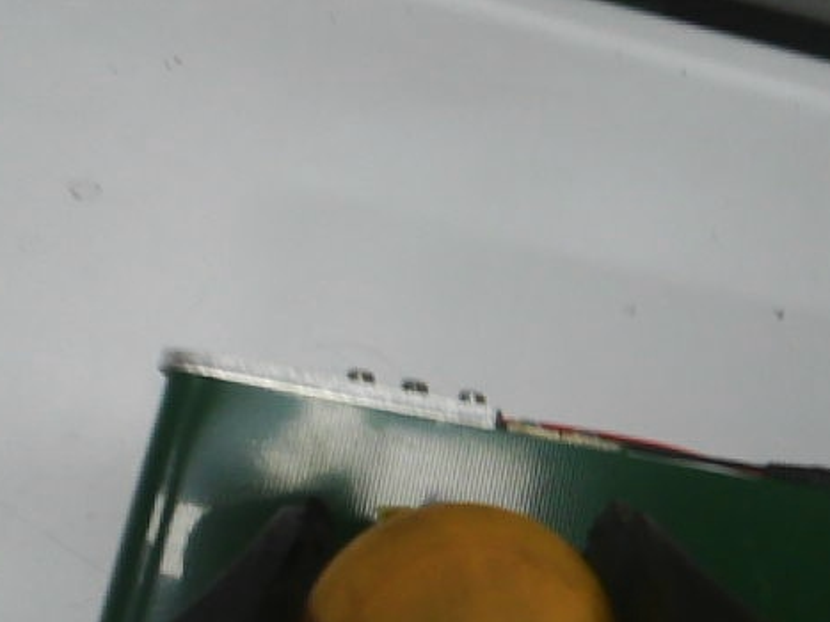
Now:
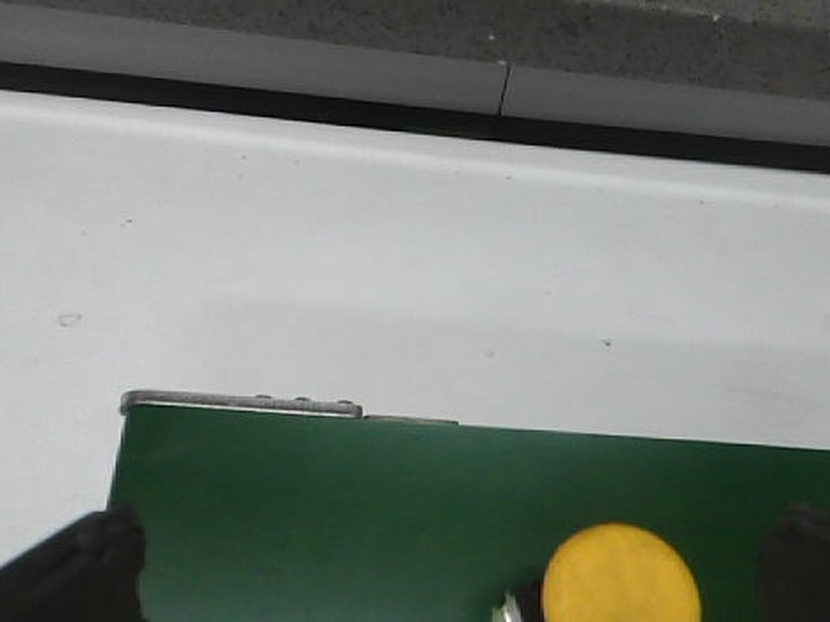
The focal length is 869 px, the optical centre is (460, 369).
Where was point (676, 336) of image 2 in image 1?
out of view
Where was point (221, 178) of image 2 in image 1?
[303, 15]
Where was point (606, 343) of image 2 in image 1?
[778, 320]
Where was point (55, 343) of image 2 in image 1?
[66, 222]
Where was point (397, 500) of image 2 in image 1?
hidden
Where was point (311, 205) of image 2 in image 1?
[421, 72]
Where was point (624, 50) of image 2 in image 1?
out of view
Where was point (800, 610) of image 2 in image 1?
on the gripper
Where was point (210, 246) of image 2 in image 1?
[282, 112]
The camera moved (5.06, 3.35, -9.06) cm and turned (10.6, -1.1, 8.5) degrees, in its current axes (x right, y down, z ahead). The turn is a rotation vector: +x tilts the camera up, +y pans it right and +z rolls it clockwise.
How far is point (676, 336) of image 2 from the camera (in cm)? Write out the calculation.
Match in image 1: out of view, so can't triangulate
Depth by eye ~ 39.6 cm
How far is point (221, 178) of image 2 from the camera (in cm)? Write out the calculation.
Match in image 1: (303, 15)
Lens distortion: small
Corrected for the turn = (303, 15) rotated by (-10.6, 1.1, -8.5) degrees = (292, 215)
Disparity in x = 292 - 221 = 71 px
Pixels from centre = 292 - 460 = -168 px
Depth = (focal length * move right - pixels from centre * move ahead) / disparity = (869 * 5.06 - (-168) * (-9.06)) / 71 = (4397.14 - 1522.08) / 71 = 2875.06 / 71 = 40.5 cm
